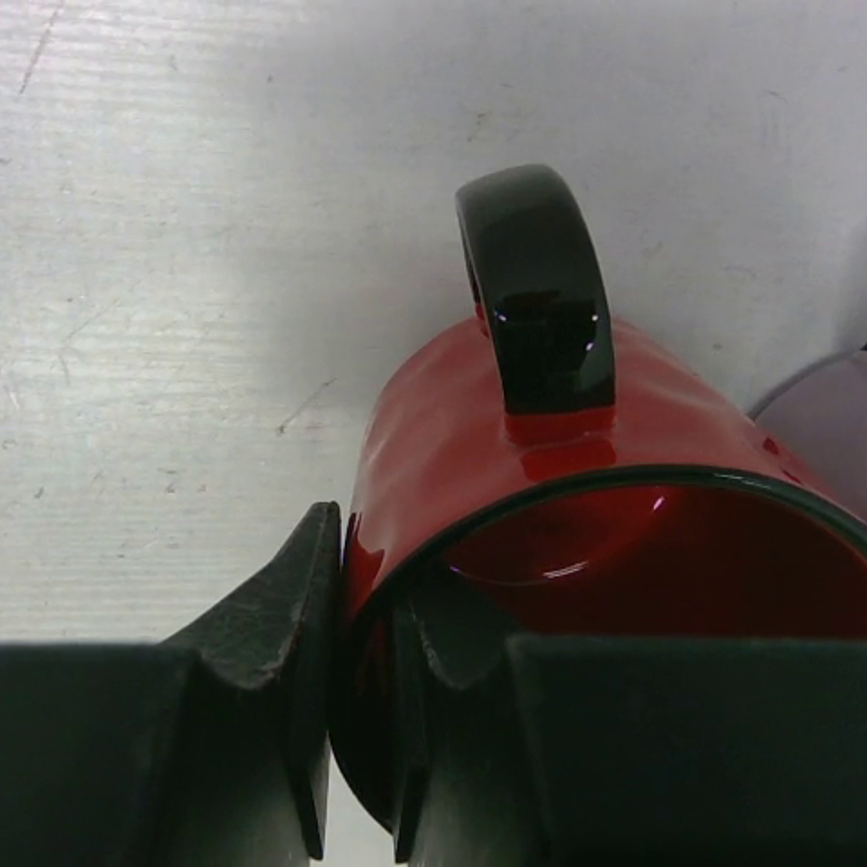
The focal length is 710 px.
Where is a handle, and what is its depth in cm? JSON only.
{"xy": [533, 271], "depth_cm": 8.6}
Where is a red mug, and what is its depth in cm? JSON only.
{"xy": [550, 461], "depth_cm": 9.1}
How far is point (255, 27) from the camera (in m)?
0.150
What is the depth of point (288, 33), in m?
0.151
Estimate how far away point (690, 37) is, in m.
0.156
